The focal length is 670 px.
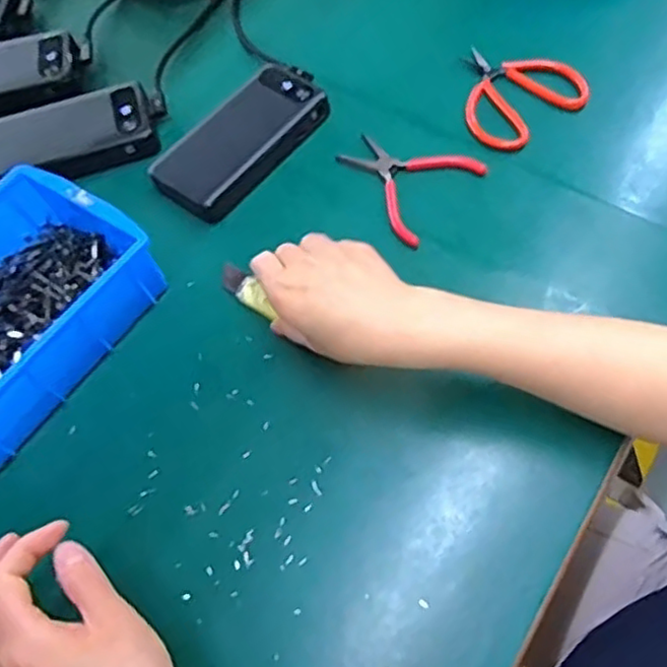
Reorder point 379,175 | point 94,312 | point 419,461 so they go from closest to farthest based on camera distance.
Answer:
point 419,461 → point 94,312 → point 379,175

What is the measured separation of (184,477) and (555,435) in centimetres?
25.9

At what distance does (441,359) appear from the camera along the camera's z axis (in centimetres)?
41.0

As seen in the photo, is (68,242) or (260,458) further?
(68,242)

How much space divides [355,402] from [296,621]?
149mm

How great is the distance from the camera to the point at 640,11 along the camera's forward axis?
63.6 cm

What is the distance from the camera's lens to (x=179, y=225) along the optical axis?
585mm

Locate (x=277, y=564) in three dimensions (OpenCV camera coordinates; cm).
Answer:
(-3.2, 15.0, 44.4)

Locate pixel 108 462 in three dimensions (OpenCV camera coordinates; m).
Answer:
(-0.152, 0.091, 0.500)

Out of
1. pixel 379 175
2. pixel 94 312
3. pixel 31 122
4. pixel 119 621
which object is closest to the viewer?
pixel 119 621

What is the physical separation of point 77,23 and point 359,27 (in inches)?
10.92

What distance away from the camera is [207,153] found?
593 millimetres

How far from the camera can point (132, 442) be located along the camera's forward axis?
1.656ft

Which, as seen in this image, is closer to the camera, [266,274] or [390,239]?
[266,274]

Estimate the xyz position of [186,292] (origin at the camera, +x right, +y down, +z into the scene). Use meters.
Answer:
(-0.110, -0.031, 0.555)

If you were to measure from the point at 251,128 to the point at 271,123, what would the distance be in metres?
0.018

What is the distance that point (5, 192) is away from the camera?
0.557 metres

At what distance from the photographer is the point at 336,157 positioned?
59.3cm

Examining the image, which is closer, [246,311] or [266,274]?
[266,274]

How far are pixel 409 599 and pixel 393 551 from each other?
0.103ft

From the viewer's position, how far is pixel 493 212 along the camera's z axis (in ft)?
1.777

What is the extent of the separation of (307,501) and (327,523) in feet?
0.069

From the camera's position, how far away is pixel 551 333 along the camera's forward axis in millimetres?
390
